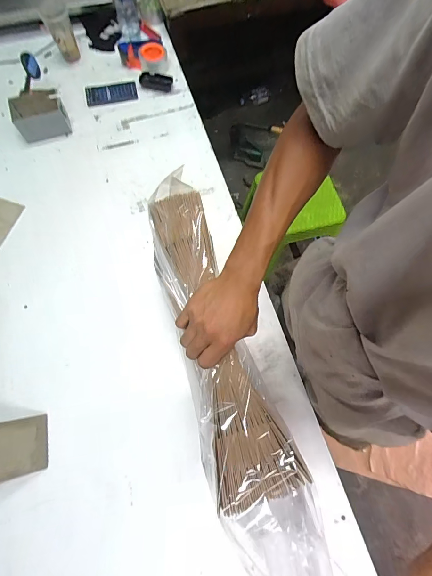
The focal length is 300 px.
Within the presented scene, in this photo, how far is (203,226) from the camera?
468 millimetres

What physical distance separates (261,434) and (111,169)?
836mm

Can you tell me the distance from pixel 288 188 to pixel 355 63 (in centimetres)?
13.8

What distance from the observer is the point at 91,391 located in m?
0.741

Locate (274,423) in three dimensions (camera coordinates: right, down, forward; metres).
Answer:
(0.073, 0.170, 0.382)

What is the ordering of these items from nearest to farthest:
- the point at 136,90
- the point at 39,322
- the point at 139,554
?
1. the point at 139,554
2. the point at 39,322
3. the point at 136,90

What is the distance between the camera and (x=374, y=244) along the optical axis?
0.999 ft

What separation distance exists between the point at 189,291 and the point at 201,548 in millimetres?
540

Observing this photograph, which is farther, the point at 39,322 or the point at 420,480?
the point at 420,480

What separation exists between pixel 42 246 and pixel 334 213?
3.102 feet

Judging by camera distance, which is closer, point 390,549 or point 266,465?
point 266,465

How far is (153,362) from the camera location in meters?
0.796

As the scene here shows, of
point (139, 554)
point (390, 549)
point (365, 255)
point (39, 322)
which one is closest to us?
point (365, 255)

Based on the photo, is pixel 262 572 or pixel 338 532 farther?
pixel 338 532

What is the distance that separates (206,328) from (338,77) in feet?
0.988

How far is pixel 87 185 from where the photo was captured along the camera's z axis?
0.883 m

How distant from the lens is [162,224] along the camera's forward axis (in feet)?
1.504

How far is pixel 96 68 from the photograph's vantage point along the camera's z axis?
3.342 ft

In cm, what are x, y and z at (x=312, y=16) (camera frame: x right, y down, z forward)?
(41.7, -117.1, 130.2)

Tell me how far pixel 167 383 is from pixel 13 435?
338 mm

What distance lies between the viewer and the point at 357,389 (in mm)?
473

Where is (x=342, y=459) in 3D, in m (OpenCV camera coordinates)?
(0.518, 0.704, 1.249)

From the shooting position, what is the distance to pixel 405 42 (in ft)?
0.767
